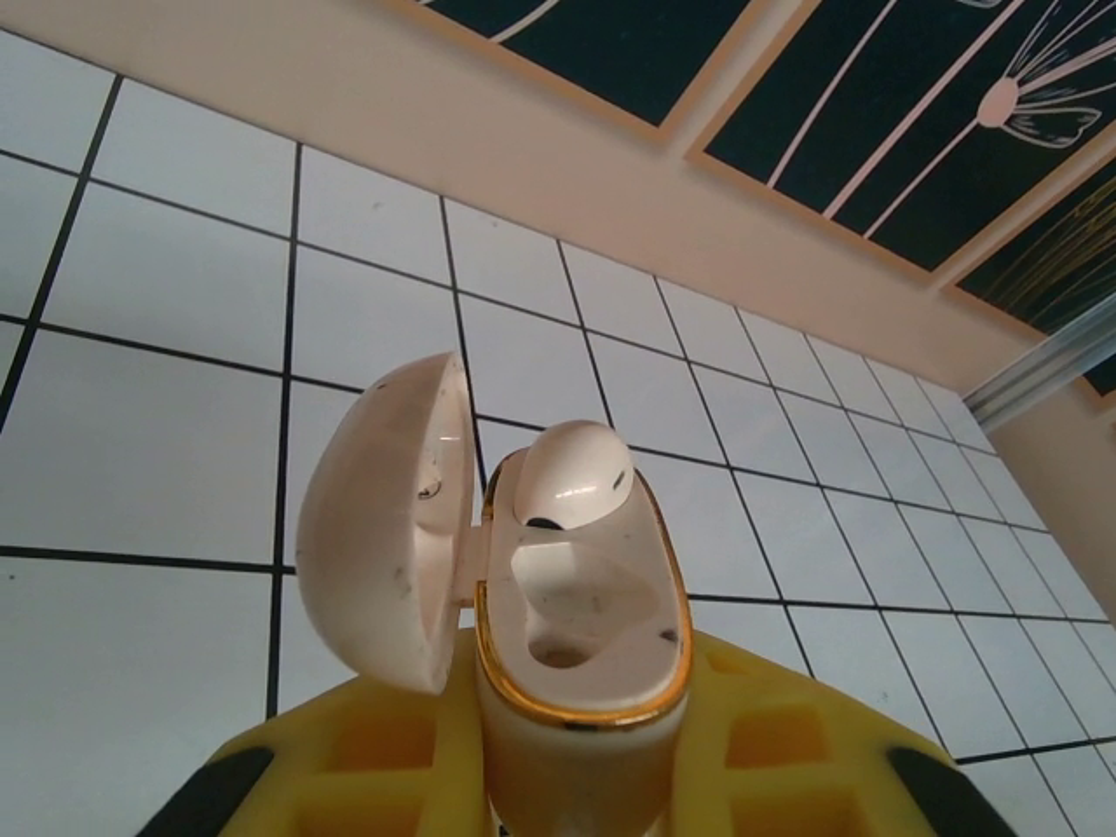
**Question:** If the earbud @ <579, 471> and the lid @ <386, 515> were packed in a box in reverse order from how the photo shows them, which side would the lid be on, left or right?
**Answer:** right

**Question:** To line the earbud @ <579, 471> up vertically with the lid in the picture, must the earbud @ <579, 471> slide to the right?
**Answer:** no

